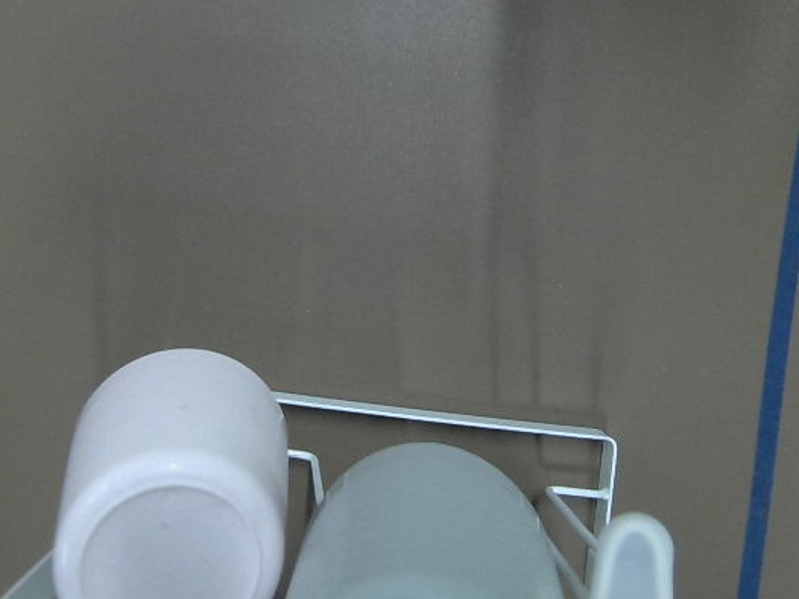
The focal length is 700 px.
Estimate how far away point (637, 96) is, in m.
0.332
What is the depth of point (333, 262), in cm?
33.2
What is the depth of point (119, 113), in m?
0.332
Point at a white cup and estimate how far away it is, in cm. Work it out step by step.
Location: (173, 496)
Edge pixels: (64, 488), (286, 488)
Size in the image = 286 - 64 = 222 px
Actual size ≈ 5.7 cm
Depth = focal length * actual size / size in the image = 700 * 5.7 / 222 = 18.0 cm
